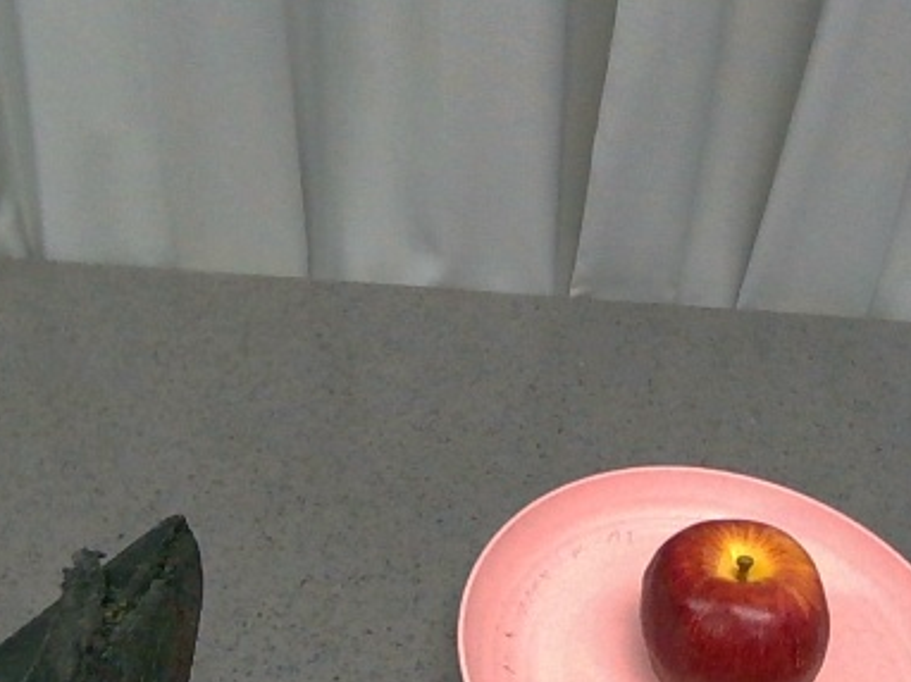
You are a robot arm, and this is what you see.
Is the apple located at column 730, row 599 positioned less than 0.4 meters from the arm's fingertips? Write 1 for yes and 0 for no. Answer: 1
